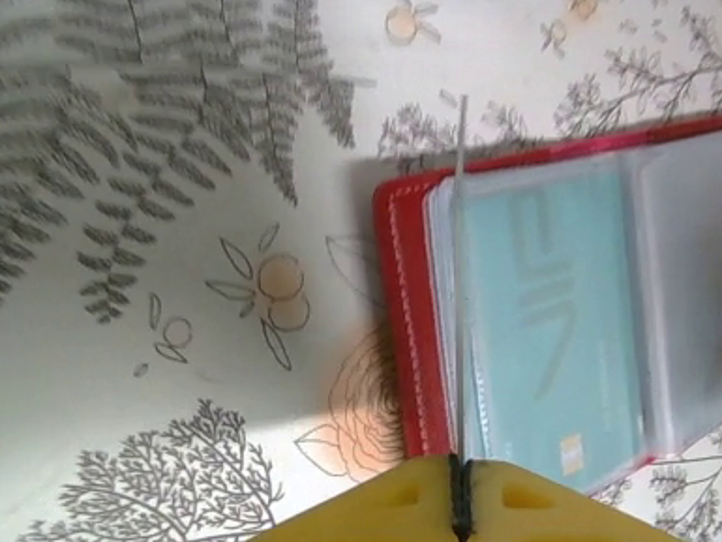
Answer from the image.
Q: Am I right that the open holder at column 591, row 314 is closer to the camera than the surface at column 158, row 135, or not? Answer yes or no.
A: No.
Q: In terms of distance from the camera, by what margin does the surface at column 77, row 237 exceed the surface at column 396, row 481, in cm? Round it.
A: 6 cm.
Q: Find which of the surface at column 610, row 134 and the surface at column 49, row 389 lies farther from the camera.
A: The surface at column 610, row 134.
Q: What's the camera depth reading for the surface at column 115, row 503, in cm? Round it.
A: 15 cm.
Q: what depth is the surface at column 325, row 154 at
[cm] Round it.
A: 17 cm.
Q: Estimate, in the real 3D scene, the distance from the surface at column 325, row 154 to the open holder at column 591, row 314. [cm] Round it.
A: 9 cm.
